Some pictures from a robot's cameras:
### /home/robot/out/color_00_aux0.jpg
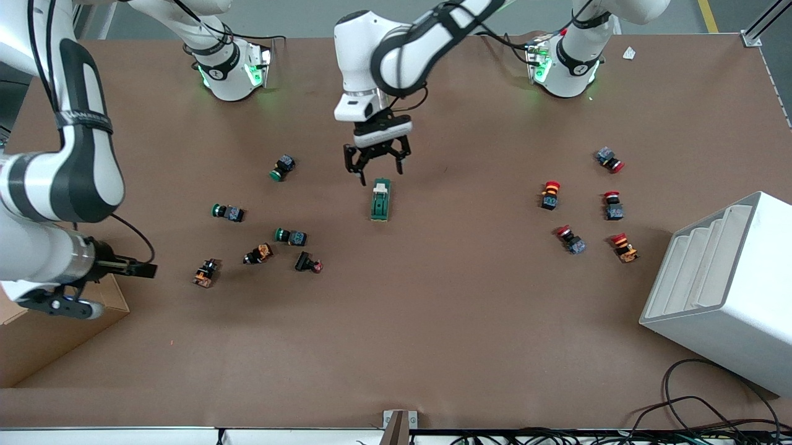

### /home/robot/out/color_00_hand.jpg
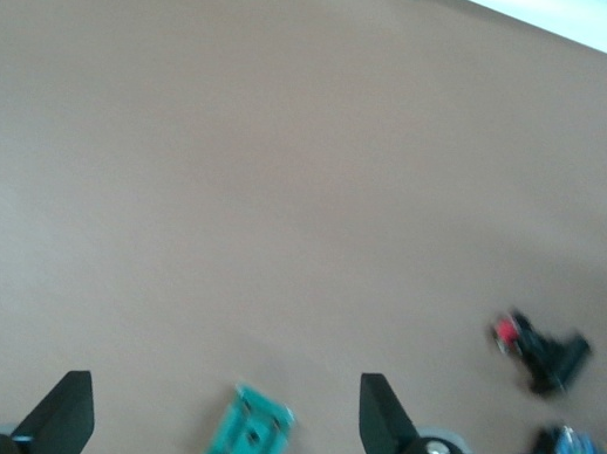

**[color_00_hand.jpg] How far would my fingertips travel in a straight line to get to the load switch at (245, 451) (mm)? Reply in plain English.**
The gap is 139mm.

